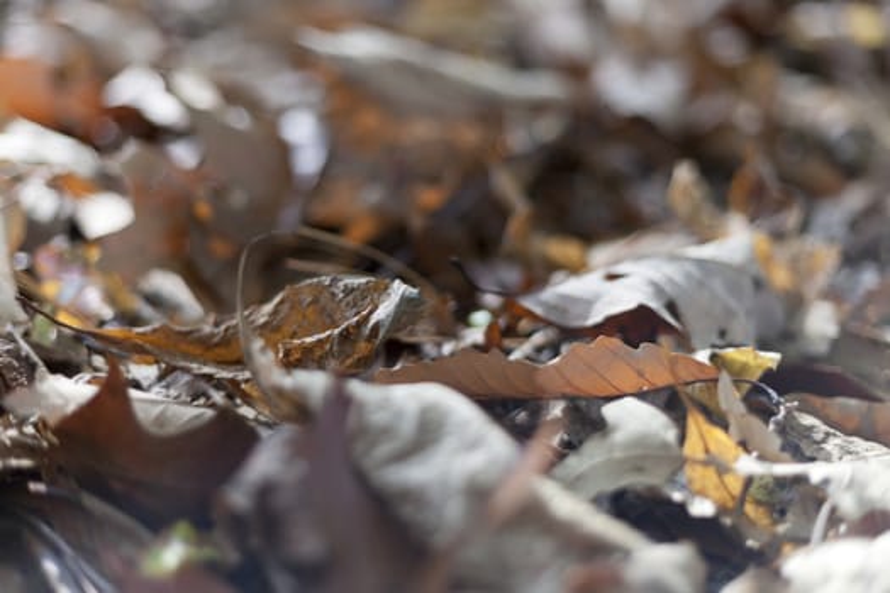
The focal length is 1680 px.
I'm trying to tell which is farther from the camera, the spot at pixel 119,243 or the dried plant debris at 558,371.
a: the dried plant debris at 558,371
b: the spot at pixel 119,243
b: the spot at pixel 119,243
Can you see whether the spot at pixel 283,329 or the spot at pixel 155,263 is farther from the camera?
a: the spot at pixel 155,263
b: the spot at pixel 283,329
a: the spot at pixel 155,263
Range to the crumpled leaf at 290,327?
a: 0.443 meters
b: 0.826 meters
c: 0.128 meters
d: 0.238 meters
a: 0.443 meters
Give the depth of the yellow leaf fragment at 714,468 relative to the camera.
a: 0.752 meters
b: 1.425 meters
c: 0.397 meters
c: 0.397 meters
